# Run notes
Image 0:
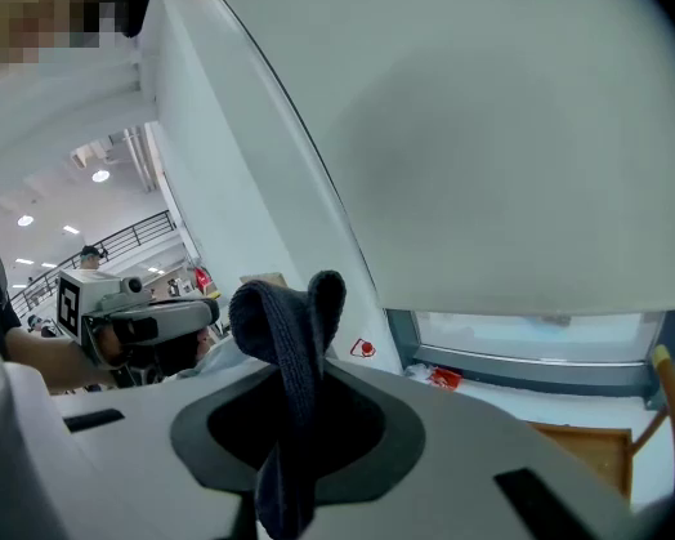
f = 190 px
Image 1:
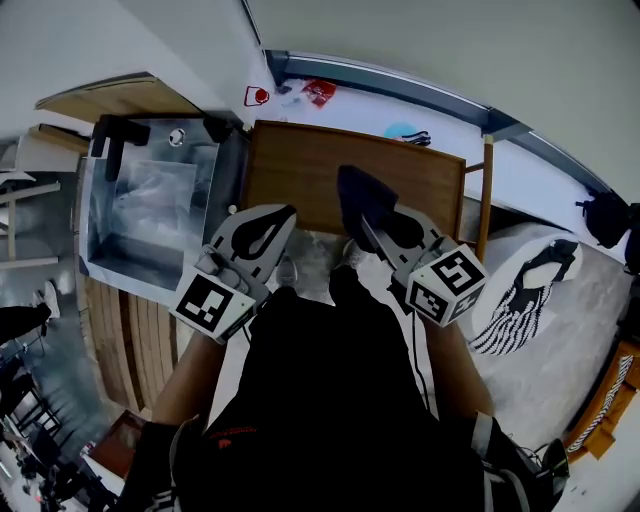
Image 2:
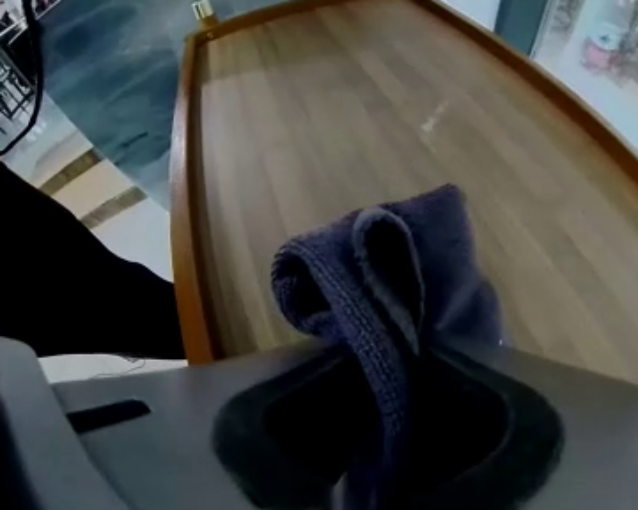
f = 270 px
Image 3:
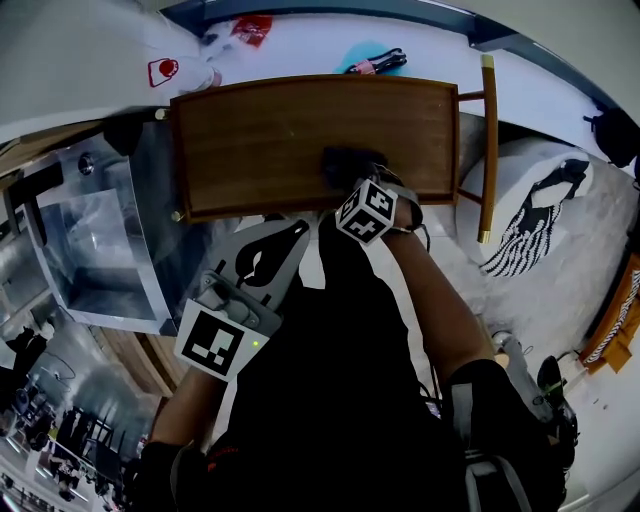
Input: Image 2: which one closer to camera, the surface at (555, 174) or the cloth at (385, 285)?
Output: the cloth at (385, 285)
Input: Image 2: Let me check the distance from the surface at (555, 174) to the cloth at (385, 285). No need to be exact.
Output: ~6 inches
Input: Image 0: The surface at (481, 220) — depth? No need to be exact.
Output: ~13 inches
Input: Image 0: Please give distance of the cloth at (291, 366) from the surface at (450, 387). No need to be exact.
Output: ~31 inches
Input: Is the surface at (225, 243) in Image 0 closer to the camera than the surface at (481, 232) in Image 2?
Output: no
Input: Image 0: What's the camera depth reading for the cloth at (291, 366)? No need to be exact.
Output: ~3 inches
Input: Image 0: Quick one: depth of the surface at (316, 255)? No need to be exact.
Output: ~21 inches
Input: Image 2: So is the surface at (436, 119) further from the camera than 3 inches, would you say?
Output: yes
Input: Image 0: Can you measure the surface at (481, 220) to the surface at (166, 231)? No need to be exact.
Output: ~317 inches
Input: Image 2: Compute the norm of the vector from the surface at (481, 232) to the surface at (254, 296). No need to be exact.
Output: ~5 inches
